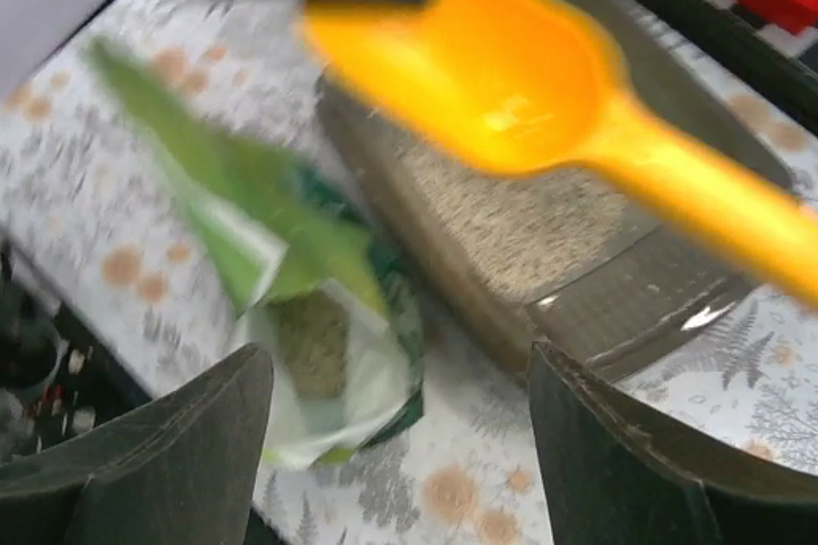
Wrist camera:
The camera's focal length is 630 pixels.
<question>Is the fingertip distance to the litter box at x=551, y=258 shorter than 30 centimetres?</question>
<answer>no</answer>
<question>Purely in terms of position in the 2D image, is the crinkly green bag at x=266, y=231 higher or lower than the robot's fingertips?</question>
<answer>higher</answer>
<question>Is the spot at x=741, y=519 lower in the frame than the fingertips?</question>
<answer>yes</answer>
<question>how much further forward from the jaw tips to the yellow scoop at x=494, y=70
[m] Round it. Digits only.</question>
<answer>0.12</answer>
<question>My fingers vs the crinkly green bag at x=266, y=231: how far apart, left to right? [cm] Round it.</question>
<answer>left: 6</answer>
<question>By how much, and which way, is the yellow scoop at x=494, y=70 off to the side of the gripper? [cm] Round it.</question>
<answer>right: 3</answer>
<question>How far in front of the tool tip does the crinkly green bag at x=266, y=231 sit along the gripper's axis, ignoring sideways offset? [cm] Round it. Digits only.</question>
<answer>11</answer>
